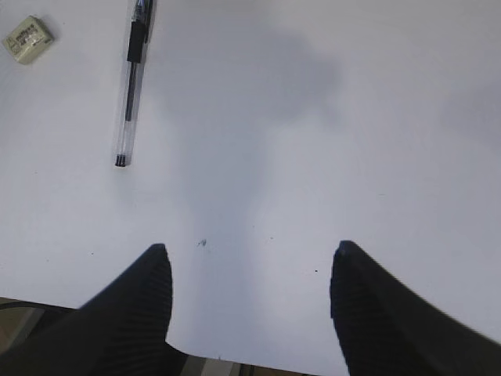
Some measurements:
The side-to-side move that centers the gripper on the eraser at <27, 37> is 16.6cm to the left.
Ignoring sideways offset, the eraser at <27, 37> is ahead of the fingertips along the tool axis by 22.0cm.
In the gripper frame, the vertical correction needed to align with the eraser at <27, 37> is 4.5cm up.
